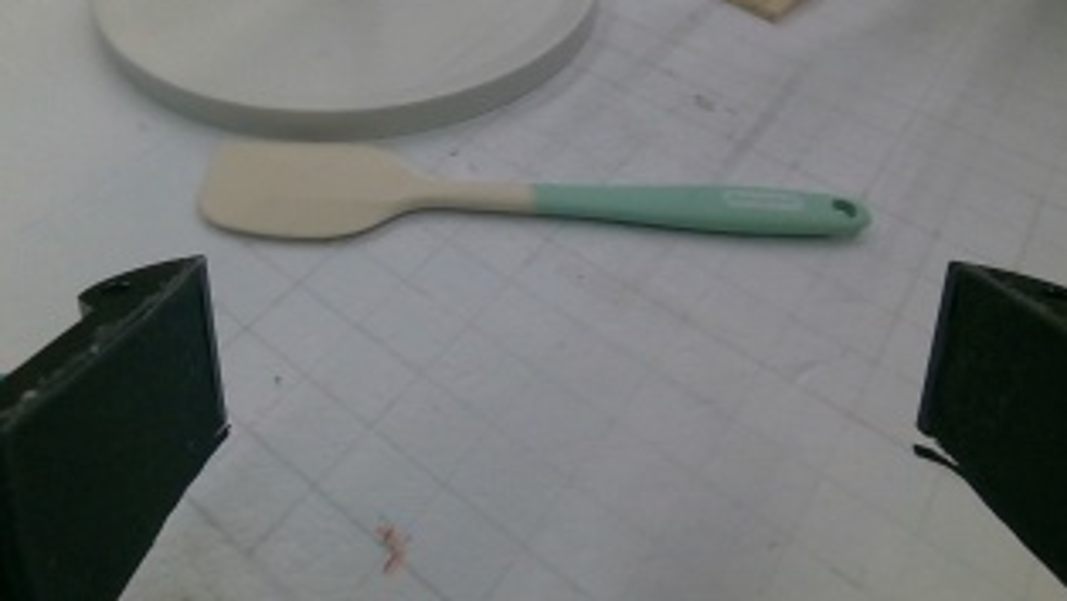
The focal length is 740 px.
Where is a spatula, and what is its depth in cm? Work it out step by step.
Pixel: (525, 195)
Opposite edges: (202, 188), (864, 209)
Apparent size = sqrt((864 - 202)**2 + (209 - 188)**2) = 662 px
Physical size ~ 20.8 cm
Depth = focal length * physical size / apparent size = 740 * 20.8 / 662 = 23.3 cm
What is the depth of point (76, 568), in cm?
6.4
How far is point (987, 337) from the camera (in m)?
0.09
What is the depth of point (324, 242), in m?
0.22
